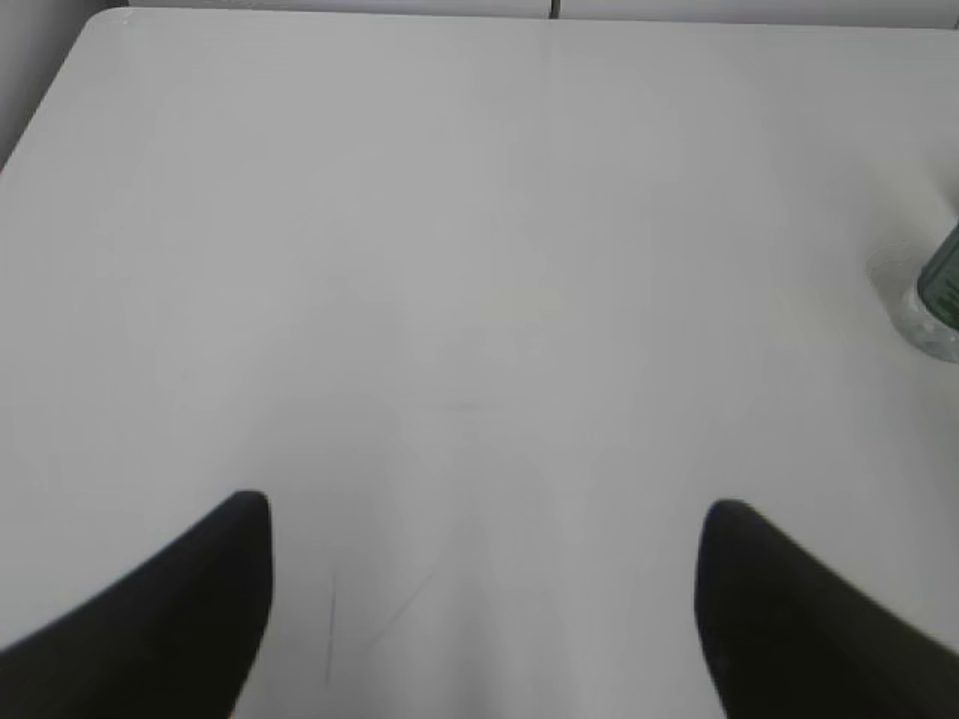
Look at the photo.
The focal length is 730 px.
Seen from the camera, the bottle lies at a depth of 44.0 cm.
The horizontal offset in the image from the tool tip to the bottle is 26.0 cm right.
